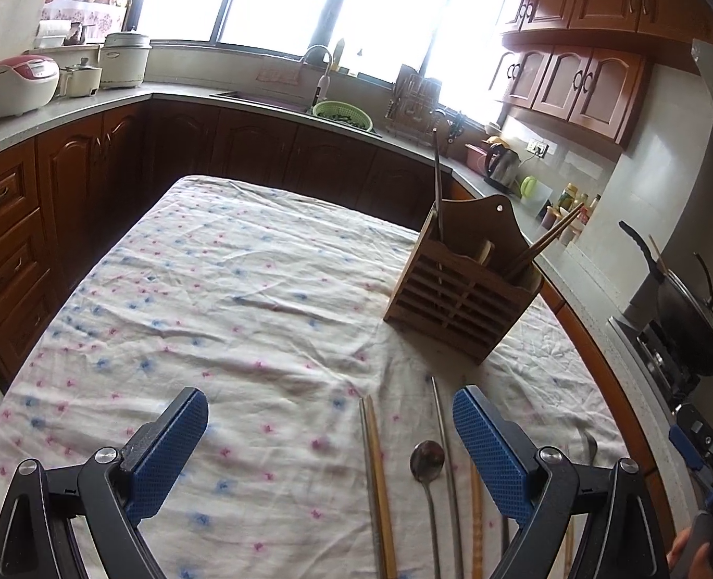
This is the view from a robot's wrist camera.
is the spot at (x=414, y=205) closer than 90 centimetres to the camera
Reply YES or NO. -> NO
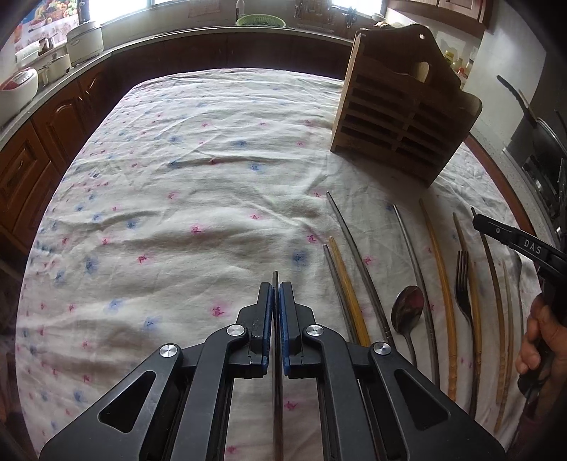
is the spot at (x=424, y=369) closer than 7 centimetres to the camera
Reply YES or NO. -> NO
